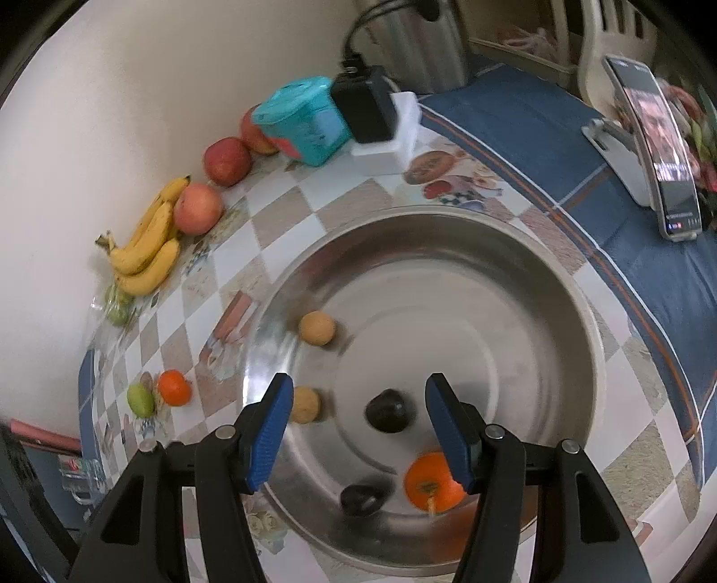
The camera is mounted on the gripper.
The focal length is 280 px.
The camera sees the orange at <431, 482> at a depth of 11.7 cm.
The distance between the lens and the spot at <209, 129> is 32.4 cm.
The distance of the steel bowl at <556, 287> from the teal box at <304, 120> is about 25.9 cm.
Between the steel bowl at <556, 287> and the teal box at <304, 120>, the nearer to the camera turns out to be the steel bowl.
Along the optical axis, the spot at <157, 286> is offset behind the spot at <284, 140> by 9.9 cm.
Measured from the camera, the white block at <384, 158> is 21.8 cm away.
